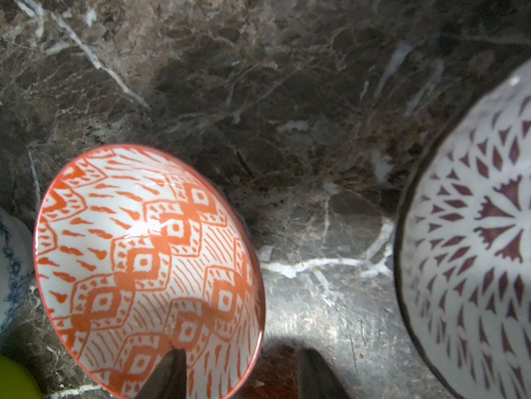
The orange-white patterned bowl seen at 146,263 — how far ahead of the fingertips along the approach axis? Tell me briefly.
Around 5.9 cm forward.
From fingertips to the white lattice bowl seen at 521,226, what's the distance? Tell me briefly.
12.3 cm.
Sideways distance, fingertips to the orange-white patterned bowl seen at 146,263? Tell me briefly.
That's 5.3 cm left.
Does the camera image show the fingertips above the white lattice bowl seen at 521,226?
No.
